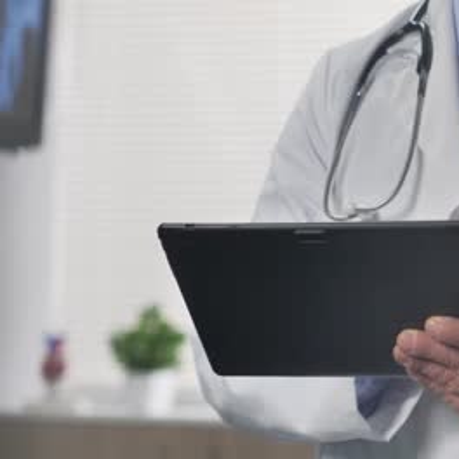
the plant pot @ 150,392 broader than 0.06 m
yep
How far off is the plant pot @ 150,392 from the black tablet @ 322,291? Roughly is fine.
approx. 1.5 m
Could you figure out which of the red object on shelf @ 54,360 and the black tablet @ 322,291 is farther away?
the red object on shelf
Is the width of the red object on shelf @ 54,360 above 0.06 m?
nope
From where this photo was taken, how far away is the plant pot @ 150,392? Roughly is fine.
approx. 2.9 m
